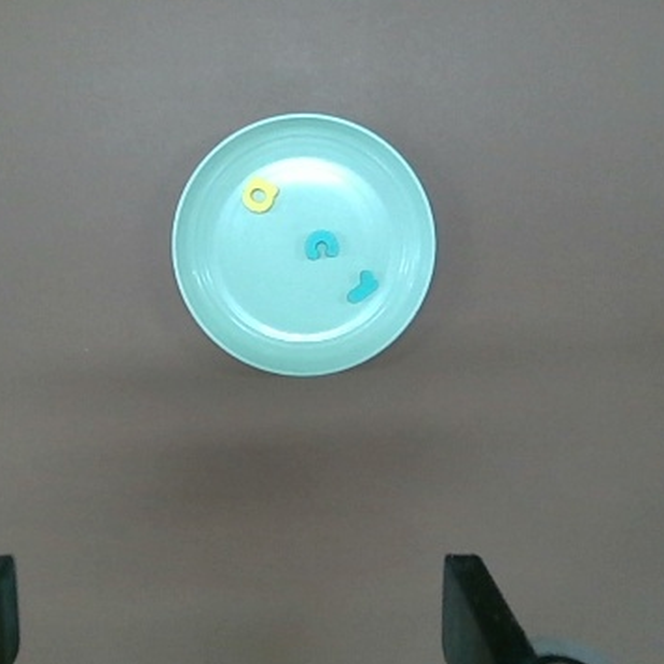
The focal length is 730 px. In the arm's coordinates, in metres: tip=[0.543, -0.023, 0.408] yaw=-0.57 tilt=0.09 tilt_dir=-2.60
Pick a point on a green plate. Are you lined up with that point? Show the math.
Green plate: at (303, 224)
Spot straight below the gripper: (284, 291)
Offset right in the image ≈ 0.016 m
Offset up in the image ≈ 0.052 m
Image right, in the arm's axes = (cos(yaw), sin(yaw)) = (cos(-0.57), sin(-0.57)) = (0.842, -0.540)
Image up, in the arm's axes = (-sin(yaw), cos(yaw)) = (0.540, 0.842)
Move = offset right × image right + offset up × image up = 0.016 × (0.842, -0.540) + 0.052 × (0.540, 0.842) = (0.042, 0.035) m
Goal = tip + move = (0.543, -0.023) + (0.042, 0.035) = (0.585, 0.012) m
Length of the move = √(0.042² + 0.035²) = 0.055 m
Lined up (within 0.02 m)? 0.055 ≥ 0.02, so no
